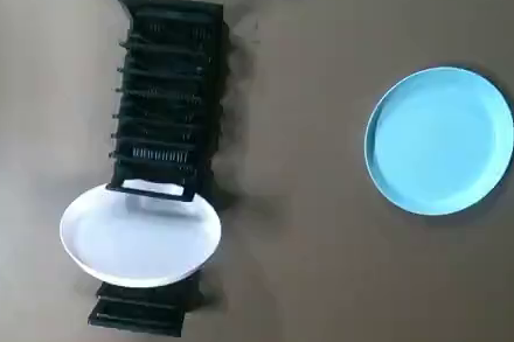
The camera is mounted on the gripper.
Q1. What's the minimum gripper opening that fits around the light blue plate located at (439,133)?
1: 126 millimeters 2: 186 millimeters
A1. 2

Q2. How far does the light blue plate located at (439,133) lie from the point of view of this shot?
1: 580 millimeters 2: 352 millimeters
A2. 1

